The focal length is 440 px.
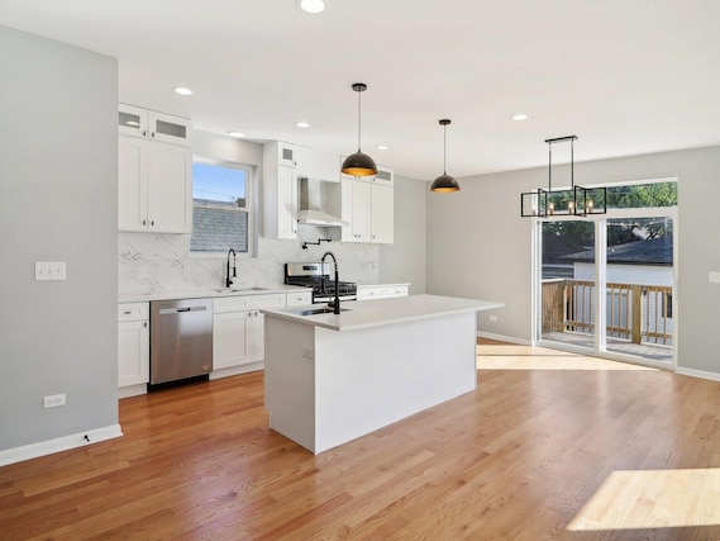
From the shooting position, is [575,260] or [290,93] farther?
[575,260]

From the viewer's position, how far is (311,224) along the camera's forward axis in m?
5.87

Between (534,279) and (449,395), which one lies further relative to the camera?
(534,279)

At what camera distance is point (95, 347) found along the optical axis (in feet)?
9.76

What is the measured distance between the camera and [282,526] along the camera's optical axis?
2.15 m

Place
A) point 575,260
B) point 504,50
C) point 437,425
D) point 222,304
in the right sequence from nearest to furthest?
point 504,50
point 437,425
point 222,304
point 575,260

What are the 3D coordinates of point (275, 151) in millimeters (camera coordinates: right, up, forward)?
(-1009, 1412, 5144)

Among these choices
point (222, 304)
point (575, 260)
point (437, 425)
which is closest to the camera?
point (437, 425)

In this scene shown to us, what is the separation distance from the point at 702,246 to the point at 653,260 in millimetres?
563

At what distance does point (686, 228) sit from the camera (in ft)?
17.2

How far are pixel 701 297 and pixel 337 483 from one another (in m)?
4.88

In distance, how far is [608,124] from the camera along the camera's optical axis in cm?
436

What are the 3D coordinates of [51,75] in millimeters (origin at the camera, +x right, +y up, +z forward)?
(-2022, 1276, 2779)

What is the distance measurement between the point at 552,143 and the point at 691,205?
69.5 inches

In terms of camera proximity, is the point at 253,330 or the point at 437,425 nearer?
the point at 437,425

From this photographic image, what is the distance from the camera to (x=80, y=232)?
2903 millimetres

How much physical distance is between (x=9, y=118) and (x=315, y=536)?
3.01 metres

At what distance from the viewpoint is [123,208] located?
3.96 metres

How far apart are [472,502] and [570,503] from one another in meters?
0.53

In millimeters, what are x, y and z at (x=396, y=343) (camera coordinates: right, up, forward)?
(292, -589, 3518)

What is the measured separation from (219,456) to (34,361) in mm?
1332

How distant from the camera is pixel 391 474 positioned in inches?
106

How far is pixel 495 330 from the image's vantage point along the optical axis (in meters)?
7.11
